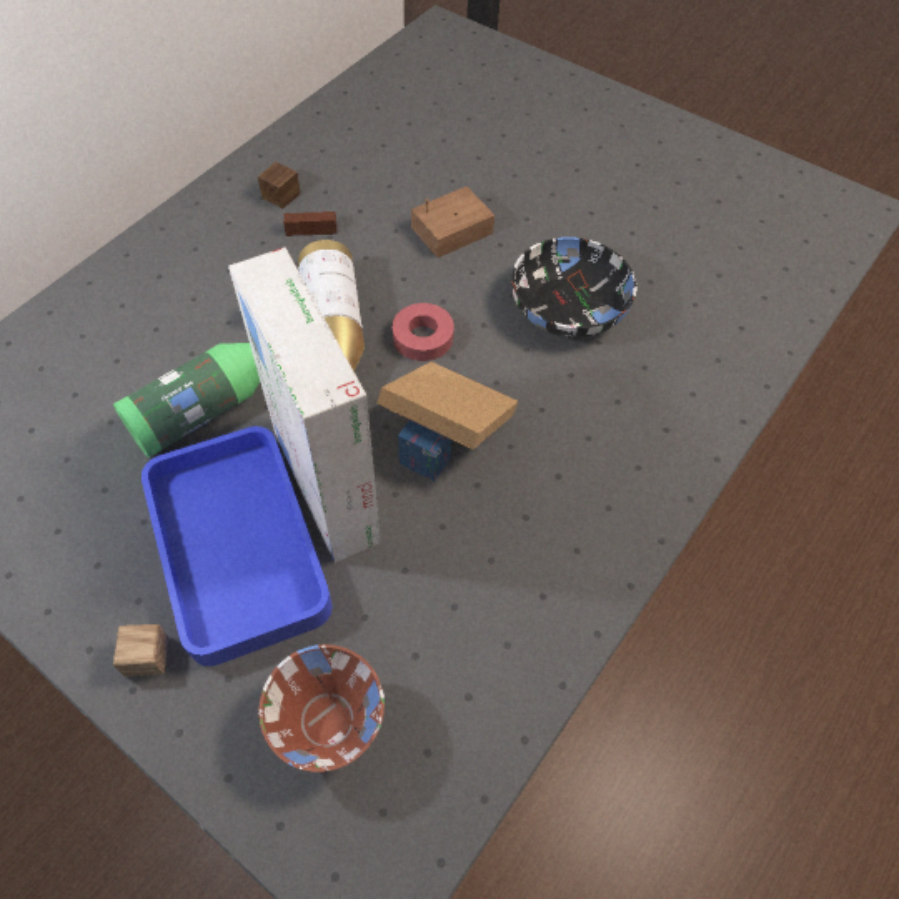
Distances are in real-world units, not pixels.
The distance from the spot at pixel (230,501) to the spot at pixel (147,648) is 16 centimeters.
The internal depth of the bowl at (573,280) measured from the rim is 4 centimeters.
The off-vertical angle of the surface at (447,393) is 56°.
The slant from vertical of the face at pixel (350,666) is 29°.
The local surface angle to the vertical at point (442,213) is 90°.
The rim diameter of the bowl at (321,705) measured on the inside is 9 centimeters.
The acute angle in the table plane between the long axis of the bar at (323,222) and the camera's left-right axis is 4°.
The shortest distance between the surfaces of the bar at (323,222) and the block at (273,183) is 3 centimeters.
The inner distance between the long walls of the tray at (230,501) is 12 centimeters.
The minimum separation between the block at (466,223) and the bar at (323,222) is 9 centimeters.
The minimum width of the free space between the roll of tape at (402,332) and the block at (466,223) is 9 centimeters.
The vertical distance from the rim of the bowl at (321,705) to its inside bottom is 5 centimeters.
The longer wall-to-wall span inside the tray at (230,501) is 20 centimeters.
